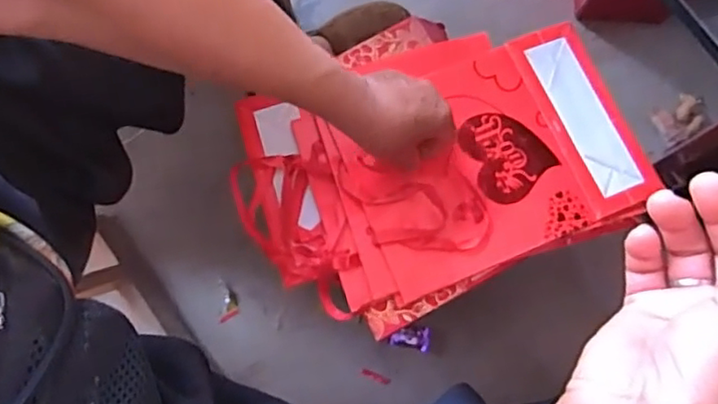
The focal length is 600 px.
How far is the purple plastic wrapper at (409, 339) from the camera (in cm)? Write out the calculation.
Endpoints: (388, 338), (429, 347)
Real span ≈ 5.1 cm
Apparent span = √((429 − 388)² + (347 − 338)²) = 42 px
Distance = focal length × real span / apparent span = 600 × 5.1 / 42 = 72.9 cm
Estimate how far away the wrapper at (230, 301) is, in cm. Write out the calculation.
Endpoints: (222, 280), (222, 323)
Real span ≈ 5.3 cm
Apparent span = 323 − 280 = 43 px
Distance = focal length × real span / apparent span = 600 × 5.3 / 43 = 74.0 cm
